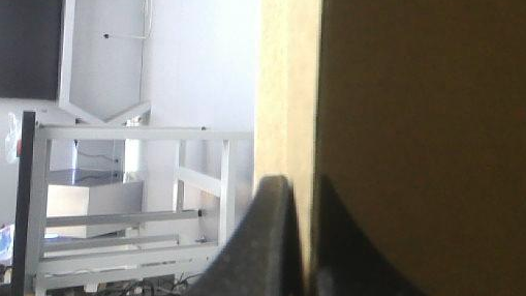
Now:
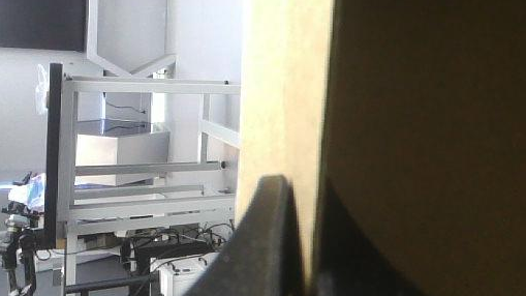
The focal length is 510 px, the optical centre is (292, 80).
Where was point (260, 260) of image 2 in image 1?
on the gripper
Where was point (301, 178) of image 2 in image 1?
moved
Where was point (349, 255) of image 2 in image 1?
on the gripper
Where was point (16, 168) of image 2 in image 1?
out of view
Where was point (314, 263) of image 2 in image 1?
on the gripper
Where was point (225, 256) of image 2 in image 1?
on the gripper
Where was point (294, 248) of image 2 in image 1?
on the gripper
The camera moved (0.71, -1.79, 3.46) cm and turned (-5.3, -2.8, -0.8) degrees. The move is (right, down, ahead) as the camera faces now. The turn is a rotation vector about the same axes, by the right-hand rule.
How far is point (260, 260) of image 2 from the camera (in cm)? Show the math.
Same point in image 1: it moves with the camera, so can't triangulate
Estimated depth ≈ 8.2 cm
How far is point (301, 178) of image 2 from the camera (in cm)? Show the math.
Same point in image 1: it moved, so can't triangulate
Estimated depth ≈ 10.2 cm
